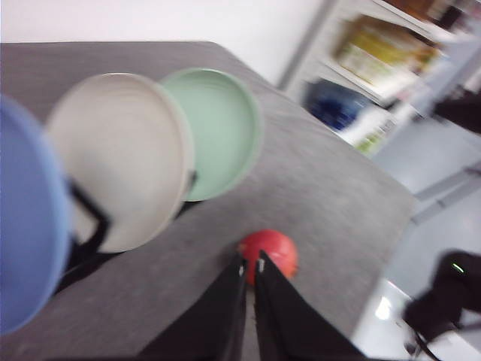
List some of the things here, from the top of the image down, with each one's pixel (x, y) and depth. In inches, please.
- green plate: [224, 119]; 20.8 in
- beige plate: [121, 138]; 16.7 in
- blue plate: [35, 244]; 11.2 in
- red apple: [280, 249]; 18.1 in

